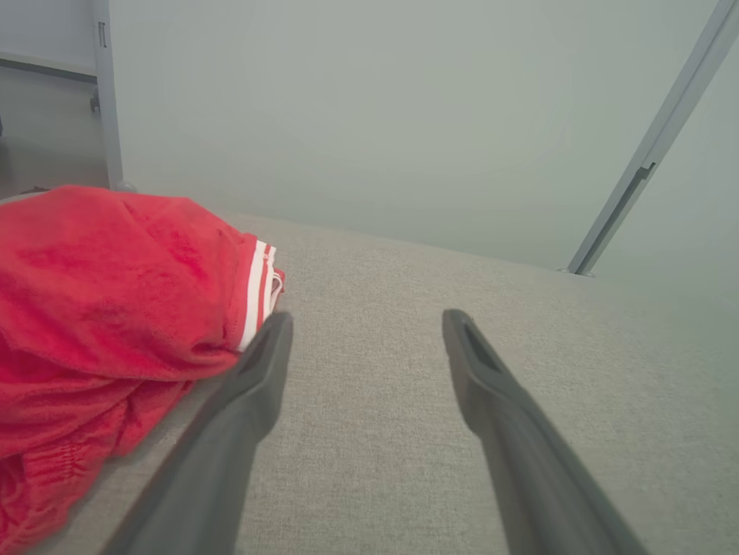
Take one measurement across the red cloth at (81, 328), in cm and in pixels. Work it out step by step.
Real span ≈ 14.1 cm
Opposite edges: (81, 187), (81, 496)
Span in the image = 496 - 187 = 309 px
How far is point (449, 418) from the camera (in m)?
0.25
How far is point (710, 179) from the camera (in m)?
0.77
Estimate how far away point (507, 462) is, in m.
0.07
